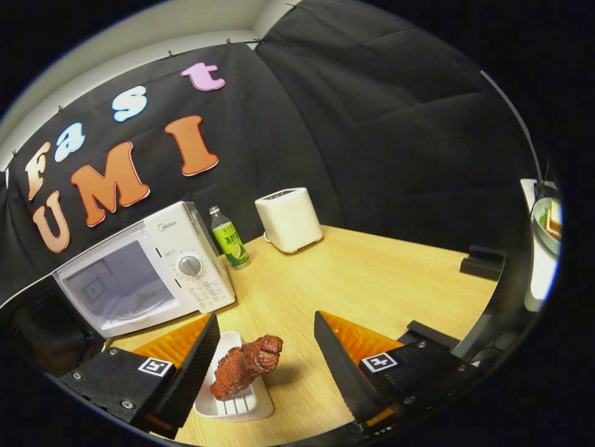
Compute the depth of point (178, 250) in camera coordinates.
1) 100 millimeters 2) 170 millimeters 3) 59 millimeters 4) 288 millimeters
4)
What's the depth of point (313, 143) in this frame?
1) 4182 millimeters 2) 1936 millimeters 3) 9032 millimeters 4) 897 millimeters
4)
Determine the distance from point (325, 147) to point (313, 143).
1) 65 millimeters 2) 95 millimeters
1)
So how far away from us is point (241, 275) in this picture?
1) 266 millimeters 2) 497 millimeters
2)
